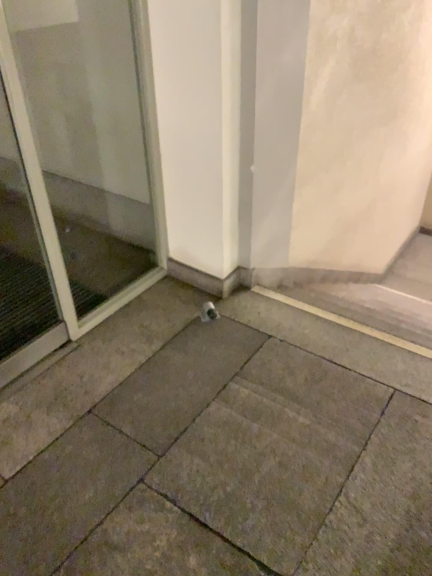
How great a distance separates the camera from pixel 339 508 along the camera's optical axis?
1.49 metres

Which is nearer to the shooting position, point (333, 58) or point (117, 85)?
point (117, 85)

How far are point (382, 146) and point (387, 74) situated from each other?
1.98 feet

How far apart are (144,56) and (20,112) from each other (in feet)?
1.82

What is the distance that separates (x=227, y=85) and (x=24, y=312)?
1413mm

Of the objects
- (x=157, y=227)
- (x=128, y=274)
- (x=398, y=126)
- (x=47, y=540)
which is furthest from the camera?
(x=398, y=126)

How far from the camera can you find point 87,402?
6.12 ft

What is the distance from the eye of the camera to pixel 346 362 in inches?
79.7

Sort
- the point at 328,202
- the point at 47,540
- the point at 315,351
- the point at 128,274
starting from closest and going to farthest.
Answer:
1. the point at 47,540
2. the point at 315,351
3. the point at 128,274
4. the point at 328,202

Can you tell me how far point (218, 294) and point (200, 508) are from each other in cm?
113

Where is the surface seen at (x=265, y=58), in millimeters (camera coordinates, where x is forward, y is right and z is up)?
(1965, 206, 910)

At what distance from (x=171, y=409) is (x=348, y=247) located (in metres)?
2.74

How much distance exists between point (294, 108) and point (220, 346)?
1.20 m

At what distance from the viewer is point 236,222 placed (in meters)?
2.28

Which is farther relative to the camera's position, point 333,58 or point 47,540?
point 333,58

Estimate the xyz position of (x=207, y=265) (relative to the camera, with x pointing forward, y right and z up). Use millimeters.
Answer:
(2395, -40, 81)

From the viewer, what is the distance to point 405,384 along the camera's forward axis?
191 cm

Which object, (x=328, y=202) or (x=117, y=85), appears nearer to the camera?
(x=117, y=85)

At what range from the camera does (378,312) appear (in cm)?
262

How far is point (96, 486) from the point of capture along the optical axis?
5.15 ft

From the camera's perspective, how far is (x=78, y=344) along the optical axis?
2.14 meters

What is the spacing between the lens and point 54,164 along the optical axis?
2.96 meters

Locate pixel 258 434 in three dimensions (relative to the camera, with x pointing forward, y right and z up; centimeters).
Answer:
(173, 16, -55)
